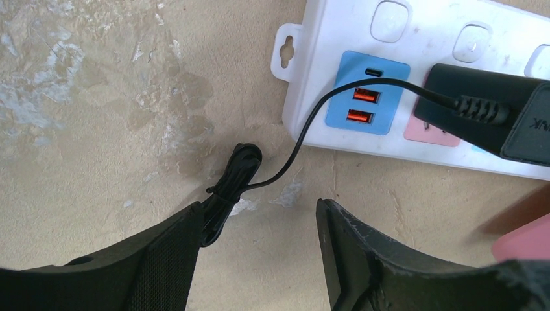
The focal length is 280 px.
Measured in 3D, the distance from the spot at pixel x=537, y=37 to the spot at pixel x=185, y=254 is 7 inches.
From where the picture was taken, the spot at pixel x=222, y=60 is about 6 inches away.
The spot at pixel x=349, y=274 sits 4 inches from the camera.
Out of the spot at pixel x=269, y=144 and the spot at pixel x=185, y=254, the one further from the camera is the spot at pixel x=269, y=144.
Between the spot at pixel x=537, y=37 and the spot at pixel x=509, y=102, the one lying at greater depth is the spot at pixel x=537, y=37.
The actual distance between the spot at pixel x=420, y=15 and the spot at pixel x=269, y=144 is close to 4 inches.
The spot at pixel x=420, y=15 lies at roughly 5 inches from the camera.
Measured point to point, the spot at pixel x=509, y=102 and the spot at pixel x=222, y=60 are 5 inches apart.
